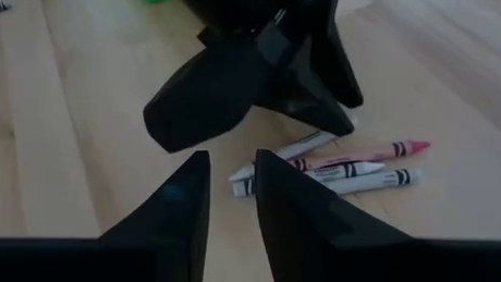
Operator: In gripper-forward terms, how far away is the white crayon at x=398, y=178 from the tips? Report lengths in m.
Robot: 0.08 m
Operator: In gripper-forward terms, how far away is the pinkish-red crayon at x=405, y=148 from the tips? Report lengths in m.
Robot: 0.10 m
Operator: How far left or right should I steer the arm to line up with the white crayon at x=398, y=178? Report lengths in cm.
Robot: 10 cm right
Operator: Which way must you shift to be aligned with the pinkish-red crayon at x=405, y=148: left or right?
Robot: right
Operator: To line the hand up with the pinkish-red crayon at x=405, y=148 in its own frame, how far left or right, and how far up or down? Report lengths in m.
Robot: 0.12 m right, then 0.05 m down
